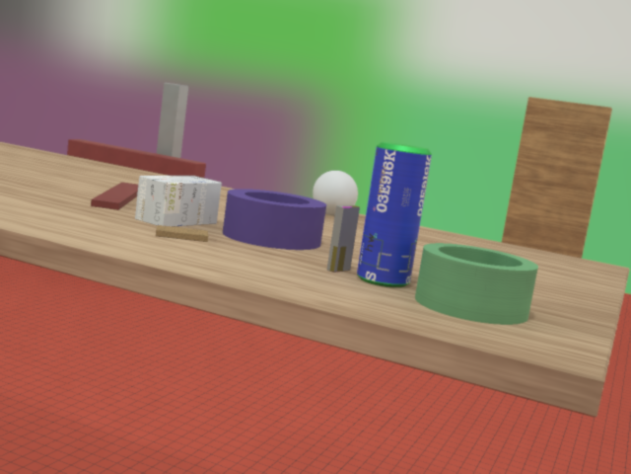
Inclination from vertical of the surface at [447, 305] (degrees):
0 degrees
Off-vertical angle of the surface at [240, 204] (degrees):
0 degrees
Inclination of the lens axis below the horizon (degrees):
10 degrees
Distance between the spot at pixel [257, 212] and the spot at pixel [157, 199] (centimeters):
12 cm
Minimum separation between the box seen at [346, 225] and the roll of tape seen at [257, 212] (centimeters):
8 cm
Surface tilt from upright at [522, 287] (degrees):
0 degrees
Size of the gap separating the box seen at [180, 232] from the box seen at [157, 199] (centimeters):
3 cm
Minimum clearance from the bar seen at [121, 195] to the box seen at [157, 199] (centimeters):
5 cm
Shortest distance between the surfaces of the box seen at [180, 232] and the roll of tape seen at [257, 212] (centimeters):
3 cm
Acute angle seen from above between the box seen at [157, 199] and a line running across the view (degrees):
55 degrees
